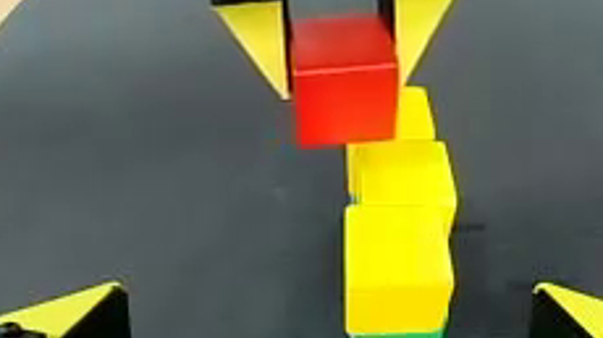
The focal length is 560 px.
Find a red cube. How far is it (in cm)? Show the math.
Location: (342, 53)
Edges: (344, 17), (344, 142)
Apparent size = 142 - 17 = 125 px
True size ≈ 4.1 cm
Distance from the camera = focal length × true size / apparent size = 560 × 4.1 / 125 = 18.4 cm
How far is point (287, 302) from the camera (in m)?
0.236
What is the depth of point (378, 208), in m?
0.169
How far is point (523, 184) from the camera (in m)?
0.296
